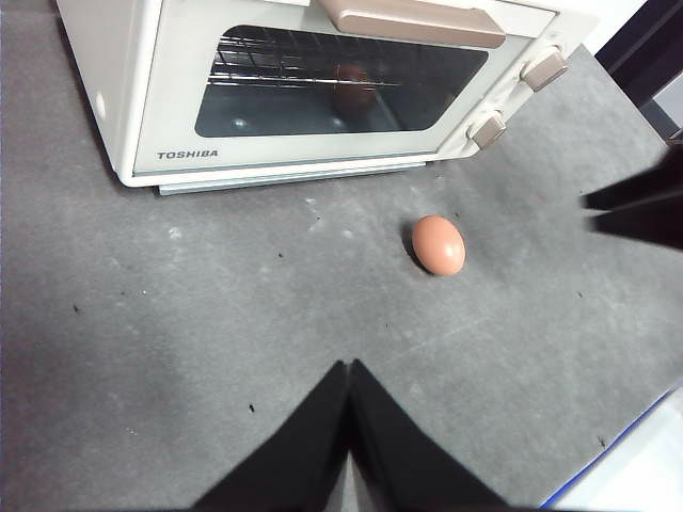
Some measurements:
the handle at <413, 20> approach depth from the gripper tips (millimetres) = 189
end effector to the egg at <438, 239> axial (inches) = 12.1
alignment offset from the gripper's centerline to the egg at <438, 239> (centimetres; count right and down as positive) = (7.8, 6.6)
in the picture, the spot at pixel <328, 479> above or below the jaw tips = below
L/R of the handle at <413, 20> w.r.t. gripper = right
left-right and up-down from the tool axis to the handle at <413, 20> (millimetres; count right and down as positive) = (34, -99)
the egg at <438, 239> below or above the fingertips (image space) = above
